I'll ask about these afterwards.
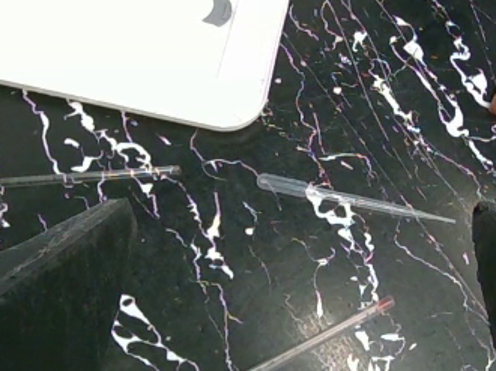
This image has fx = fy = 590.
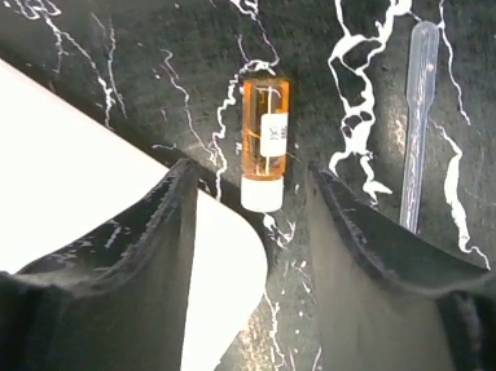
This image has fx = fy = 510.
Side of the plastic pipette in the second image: right.
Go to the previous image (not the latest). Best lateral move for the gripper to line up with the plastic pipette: right.
